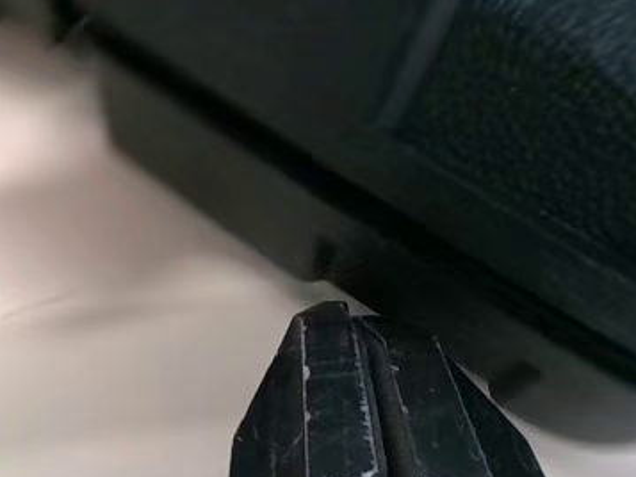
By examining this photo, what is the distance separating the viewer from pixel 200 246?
112mm

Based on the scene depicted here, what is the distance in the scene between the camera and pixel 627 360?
7.3 cm

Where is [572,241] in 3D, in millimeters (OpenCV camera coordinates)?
(25, 0, 70)

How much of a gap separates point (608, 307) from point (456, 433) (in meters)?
0.022

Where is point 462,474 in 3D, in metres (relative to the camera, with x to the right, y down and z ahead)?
(0.013, 0.020, 0.060)

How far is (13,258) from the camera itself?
10.8 cm

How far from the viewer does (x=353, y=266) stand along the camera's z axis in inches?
3.48

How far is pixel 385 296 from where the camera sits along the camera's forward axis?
89 mm

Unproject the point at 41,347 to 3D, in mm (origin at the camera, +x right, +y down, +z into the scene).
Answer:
(-40, 16, 102)

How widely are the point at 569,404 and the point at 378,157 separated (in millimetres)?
39

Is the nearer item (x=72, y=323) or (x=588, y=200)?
(x=588, y=200)

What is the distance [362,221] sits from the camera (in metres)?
0.079

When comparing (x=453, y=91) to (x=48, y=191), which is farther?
(x=48, y=191)

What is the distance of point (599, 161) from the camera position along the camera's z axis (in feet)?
0.212

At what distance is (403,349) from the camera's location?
0.250 feet

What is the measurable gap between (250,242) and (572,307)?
49 mm

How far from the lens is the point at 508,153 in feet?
0.218
